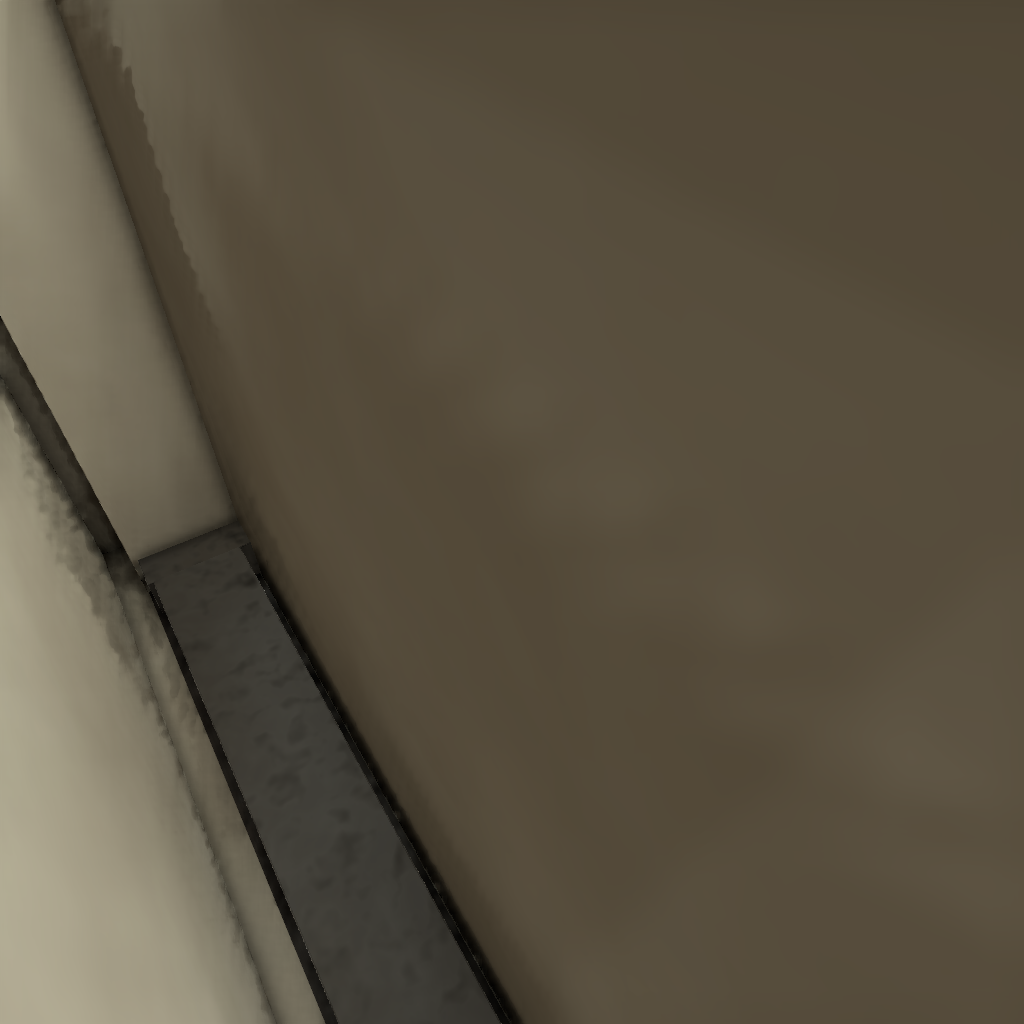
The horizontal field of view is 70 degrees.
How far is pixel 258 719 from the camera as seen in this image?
112.4 centimetres

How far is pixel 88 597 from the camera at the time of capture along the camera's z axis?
3.299 ft

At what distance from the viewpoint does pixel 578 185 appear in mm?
193

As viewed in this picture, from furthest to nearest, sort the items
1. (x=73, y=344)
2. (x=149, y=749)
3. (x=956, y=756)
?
1. (x=73, y=344)
2. (x=149, y=749)
3. (x=956, y=756)

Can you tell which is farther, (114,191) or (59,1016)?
(114,191)

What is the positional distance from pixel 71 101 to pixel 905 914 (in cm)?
112.0

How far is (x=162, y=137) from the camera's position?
61.7 centimetres

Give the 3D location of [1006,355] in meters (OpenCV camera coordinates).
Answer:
(0.082, -0.026, 0.120)

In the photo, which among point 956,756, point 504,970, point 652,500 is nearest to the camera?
point 956,756

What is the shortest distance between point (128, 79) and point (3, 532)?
422 millimetres

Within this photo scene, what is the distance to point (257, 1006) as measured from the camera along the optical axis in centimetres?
84.7

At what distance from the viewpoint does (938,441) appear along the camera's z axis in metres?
0.136

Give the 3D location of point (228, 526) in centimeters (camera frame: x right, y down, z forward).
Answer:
(-55.0, 2.8, 140.9)

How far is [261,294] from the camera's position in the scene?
538mm

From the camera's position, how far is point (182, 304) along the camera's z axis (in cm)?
90.7

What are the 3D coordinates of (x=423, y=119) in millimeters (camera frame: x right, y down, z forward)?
(-30, -133, 247)

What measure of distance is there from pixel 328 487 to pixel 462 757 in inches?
9.63

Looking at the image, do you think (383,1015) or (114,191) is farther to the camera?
(114,191)

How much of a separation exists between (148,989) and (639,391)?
0.515 meters

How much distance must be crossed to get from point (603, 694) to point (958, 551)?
0.605 feet

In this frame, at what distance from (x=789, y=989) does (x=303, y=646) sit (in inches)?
44.95

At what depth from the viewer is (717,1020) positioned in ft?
1.114

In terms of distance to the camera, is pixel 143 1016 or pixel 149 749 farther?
pixel 149 749
